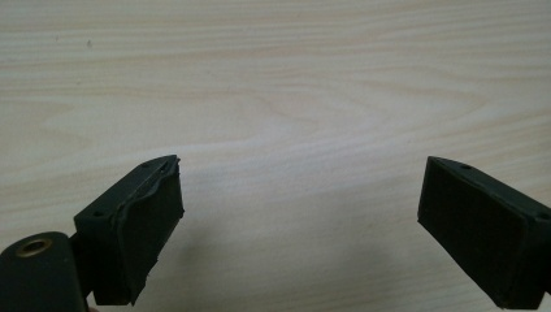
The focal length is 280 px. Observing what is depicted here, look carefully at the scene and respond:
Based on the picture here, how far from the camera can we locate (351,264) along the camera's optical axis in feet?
0.356

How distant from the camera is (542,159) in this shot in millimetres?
136

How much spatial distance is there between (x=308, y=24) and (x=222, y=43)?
0.182ft

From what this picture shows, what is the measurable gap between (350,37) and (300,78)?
0.157 ft

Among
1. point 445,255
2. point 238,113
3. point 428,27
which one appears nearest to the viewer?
point 445,255

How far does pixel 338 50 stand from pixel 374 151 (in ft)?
0.228

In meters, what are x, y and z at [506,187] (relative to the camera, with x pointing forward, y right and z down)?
(0.072, 0.060, 0.008)

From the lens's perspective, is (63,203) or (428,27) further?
(428,27)

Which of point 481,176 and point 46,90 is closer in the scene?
point 481,176

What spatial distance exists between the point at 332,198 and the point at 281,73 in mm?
75

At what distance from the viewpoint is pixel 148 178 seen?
7.6 centimetres

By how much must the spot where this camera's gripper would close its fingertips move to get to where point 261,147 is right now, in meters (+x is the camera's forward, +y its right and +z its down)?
(0.019, -0.016, -0.010)

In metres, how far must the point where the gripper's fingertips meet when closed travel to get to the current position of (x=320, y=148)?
0.025

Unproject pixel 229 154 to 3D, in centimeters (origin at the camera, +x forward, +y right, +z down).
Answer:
(12.9, -2.0, -0.1)

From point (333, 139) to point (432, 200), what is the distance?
56mm

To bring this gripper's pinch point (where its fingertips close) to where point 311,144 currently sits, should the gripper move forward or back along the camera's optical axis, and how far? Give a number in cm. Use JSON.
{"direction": "forward", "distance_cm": 2.1}

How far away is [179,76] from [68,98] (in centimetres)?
5.6

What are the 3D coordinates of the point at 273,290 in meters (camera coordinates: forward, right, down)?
(0.103, 0.000, 0.050)

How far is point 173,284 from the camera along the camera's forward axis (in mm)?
102

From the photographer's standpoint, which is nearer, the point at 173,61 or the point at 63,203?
the point at 63,203

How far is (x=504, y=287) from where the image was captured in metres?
0.065

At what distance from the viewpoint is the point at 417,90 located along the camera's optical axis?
153mm

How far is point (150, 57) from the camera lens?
155 millimetres

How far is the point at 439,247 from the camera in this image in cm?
11.3

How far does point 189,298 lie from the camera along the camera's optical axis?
0.100 meters

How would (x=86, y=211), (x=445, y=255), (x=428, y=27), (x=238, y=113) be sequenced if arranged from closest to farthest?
(x=86, y=211), (x=445, y=255), (x=238, y=113), (x=428, y=27)

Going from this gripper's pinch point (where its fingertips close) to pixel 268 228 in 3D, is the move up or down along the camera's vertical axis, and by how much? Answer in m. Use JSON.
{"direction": "down", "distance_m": 0.023}
